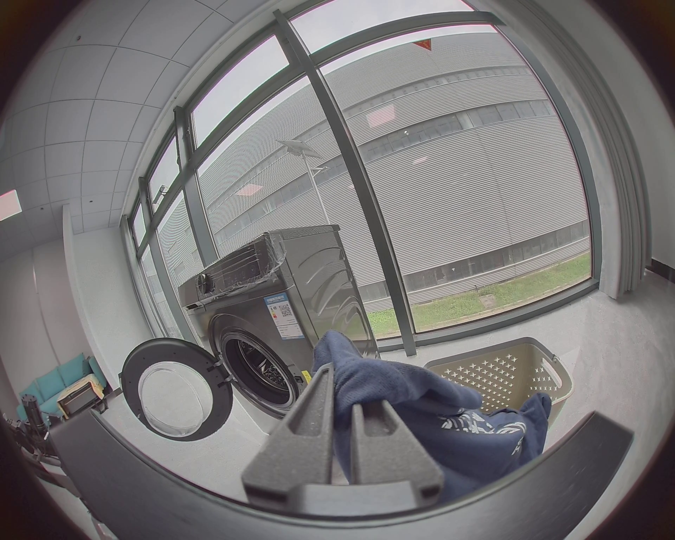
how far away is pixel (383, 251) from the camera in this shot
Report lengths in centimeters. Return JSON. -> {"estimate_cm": 91.0}
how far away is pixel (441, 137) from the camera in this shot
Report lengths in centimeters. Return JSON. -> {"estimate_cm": 74.5}
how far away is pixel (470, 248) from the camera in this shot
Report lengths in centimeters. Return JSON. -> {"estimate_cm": 87.1}
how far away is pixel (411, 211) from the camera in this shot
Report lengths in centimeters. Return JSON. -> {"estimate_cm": 92.1}
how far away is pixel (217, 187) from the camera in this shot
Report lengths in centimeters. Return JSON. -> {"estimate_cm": 138.0}
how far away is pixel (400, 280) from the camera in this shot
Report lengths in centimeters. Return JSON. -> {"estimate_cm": 105.2}
